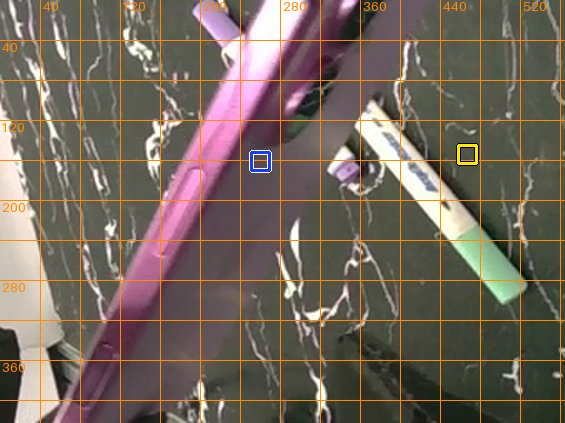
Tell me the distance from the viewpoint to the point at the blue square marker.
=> The camera is separated from the point at the blue square marker by 13.1 cm.
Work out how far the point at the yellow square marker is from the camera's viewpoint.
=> As far as I can tell, the point at the yellow square marker is 30.5 cm from the camera.
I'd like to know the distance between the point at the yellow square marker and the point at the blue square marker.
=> The direct distance between the point at the yellow square marker and the point at the blue square marker works out to 18.9 cm.
